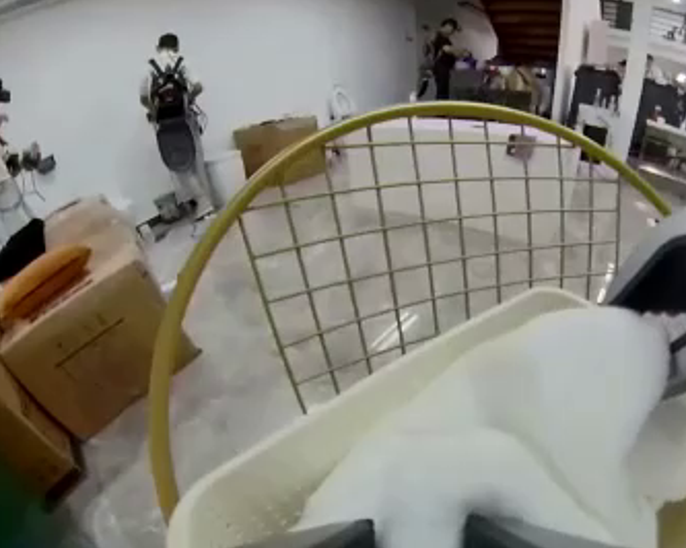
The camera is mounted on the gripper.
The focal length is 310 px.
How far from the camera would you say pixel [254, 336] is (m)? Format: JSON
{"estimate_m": 1.21}
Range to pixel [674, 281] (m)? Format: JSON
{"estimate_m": 0.13}
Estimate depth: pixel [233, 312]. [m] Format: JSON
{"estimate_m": 1.40}
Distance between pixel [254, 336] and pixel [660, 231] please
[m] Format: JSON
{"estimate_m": 1.23}
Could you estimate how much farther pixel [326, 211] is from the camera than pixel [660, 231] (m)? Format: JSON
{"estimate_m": 2.27}
